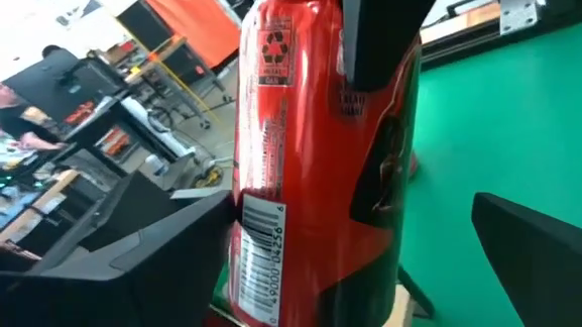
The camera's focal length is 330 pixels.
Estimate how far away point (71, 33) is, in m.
4.52
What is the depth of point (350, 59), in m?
0.09
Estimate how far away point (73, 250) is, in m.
2.15
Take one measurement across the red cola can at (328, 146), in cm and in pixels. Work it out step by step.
Physical size ~ 5.8 cm
Endpoints: (236, 142), (409, 151)
Size in pixels = sqrt((409 - 236)**2 + (151 - 142)**2) = 173 px
